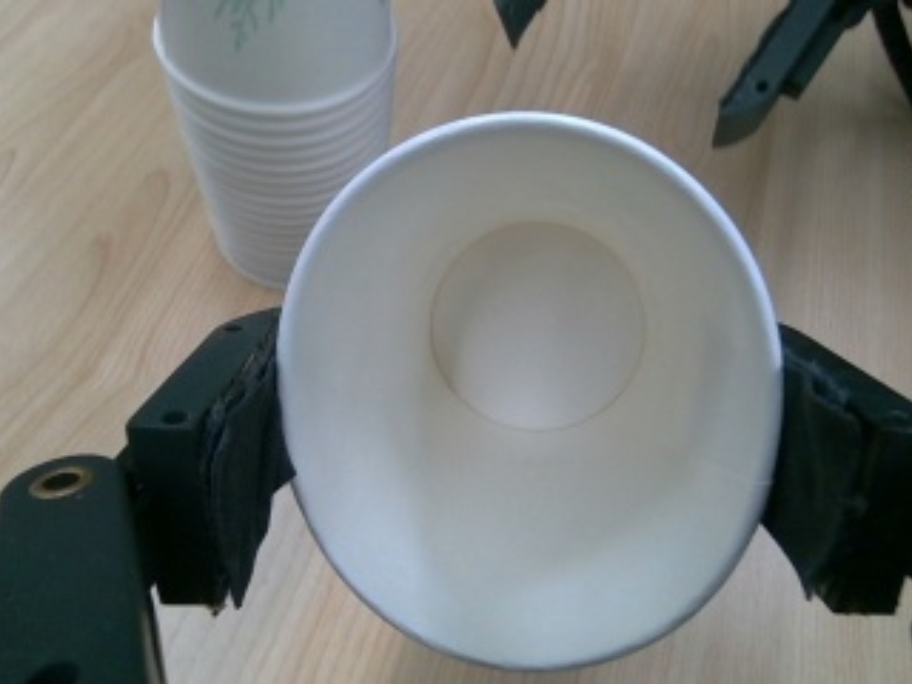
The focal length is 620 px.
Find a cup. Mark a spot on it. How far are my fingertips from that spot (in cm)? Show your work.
Where the fingertips would meet: pixel (491, 353), depth ≈ 11.2 cm
Cup: pixel (531, 312), depth ≈ 12.6 cm
Forward = object depth - fingertip depth = 12.6 - 11.2 = 1.4 cm
Right of the fingertips ≈ 0.9 cm
Down from the fingertips ≈ -0.8 cm
Total distance = sqrt(forward^2 + right^2 + down^2) = sqrt(1.4^2 + 0.9^2 + (-0.8)^2) = 1.8 cm
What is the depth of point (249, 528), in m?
0.080
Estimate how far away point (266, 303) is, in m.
0.252
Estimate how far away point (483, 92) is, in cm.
32.4
